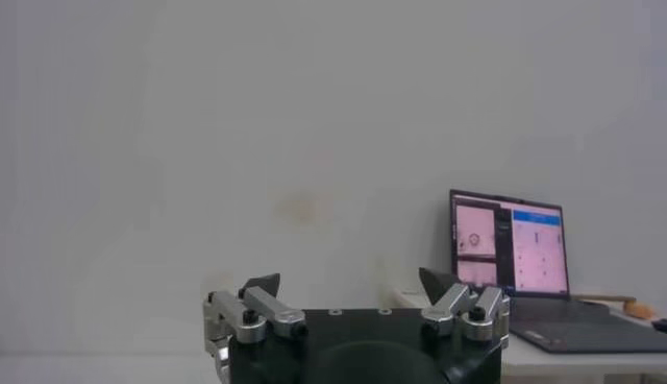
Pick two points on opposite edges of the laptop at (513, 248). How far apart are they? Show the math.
Real size ≈ 39.5 cm
Endpoints: (467, 192), (599, 352)
Apparent size = √((599 − 467)² + (352 − 192)²) = 207 px
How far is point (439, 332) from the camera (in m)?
0.152
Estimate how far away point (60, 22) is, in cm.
64.7
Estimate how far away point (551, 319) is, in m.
0.639
